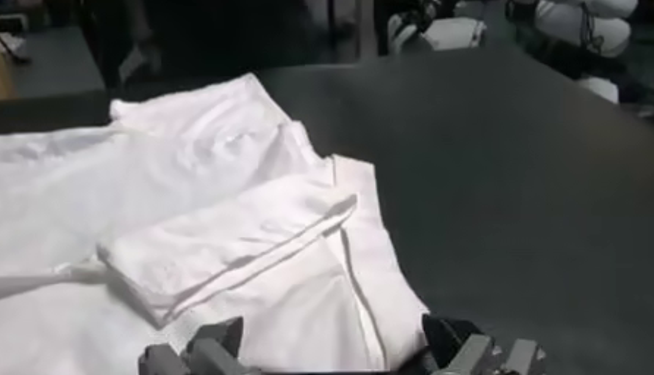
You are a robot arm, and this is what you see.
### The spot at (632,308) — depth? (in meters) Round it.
0.26

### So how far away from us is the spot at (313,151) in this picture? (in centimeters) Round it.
42

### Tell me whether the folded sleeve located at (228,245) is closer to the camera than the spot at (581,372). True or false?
false

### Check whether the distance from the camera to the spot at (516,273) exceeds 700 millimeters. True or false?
false

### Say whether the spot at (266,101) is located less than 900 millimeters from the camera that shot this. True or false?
true

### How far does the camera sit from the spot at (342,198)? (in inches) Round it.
13

